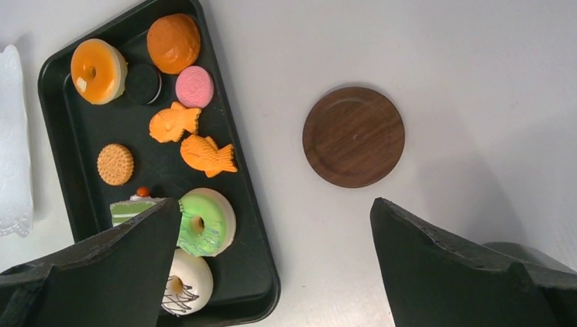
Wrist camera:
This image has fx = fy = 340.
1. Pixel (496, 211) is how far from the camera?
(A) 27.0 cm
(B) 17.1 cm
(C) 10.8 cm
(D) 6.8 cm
(A)
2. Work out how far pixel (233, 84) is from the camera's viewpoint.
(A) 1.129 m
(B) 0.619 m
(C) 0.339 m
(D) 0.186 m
(C)
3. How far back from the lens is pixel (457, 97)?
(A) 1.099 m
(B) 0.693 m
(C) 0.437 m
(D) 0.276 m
(D)
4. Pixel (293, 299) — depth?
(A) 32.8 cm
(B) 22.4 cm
(A)
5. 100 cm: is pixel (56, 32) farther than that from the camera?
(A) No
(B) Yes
(A)
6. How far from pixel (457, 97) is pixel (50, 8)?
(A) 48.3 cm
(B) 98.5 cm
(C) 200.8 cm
(A)
